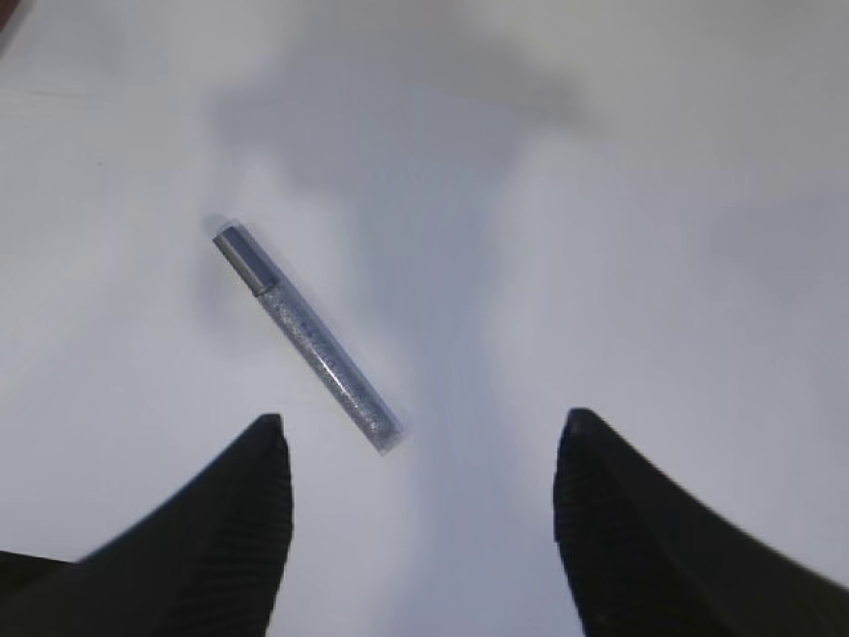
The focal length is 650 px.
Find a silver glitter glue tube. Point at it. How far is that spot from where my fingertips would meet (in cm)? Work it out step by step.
Where the fingertips would meet: at (420, 430), depth ≈ 12.1 cm
Silver glitter glue tube: at (284, 304), depth ≈ 29.9 cm
Forward = object depth - fingertip depth = 29.9 - 12.1 = 17.8 cm
Right of the fingertips ≈ -6.4 cm
Down from the fingertips ≈ -2.1 cm
Total distance = sqrt(forward^2 + right^2 + down^2) = sqrt(17.8^2 + (-6.4)^2 + (-2.1)^2) = 19.0 cm
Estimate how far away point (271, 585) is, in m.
0.10
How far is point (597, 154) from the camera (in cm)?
32.1
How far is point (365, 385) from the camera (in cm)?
31.6
